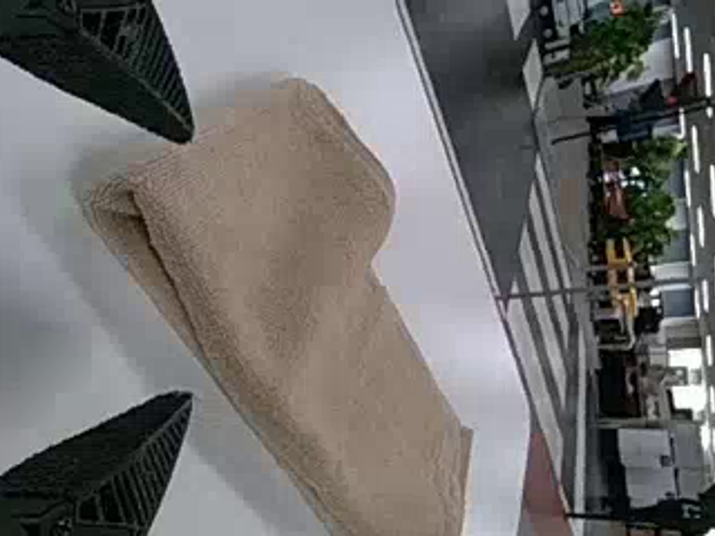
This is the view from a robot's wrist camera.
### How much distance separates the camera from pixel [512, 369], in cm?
Pixel [512, 369] sits about 74.1 centimeters away.

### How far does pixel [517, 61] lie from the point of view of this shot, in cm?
Looks like 583.0 centimeters.

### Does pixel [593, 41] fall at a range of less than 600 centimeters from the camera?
No

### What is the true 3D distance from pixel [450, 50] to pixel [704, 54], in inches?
Around 318.6 inches, point to point.

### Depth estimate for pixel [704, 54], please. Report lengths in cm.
Depth: 869.4 centimeters.

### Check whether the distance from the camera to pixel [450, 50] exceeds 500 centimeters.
No

